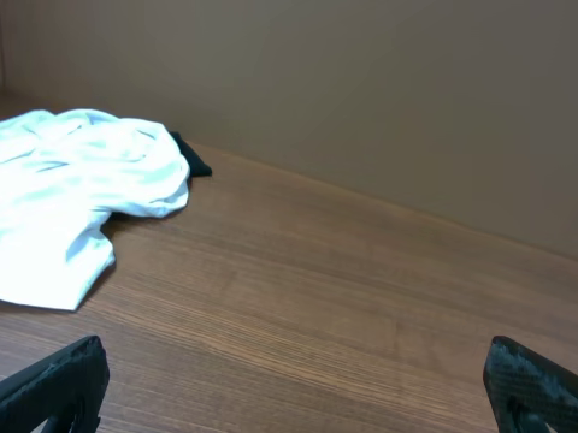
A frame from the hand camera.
Looking through the camera, the spot at pixel (x=383, y=336) is about 35 centimetres away.
The estimated depth of the spot at pixel (x=16, y=395) from the camera is 7 centimetres.
Along the camera's viewing axis, the spot at pixel (x=571, y=35) is 47 centimetres out.
When the spot at pixel (x=440, y=289) and the spot at pixel (x=501, y=162) are compared by camera distance, the farther is the spot at pixel (x=501, y=162).
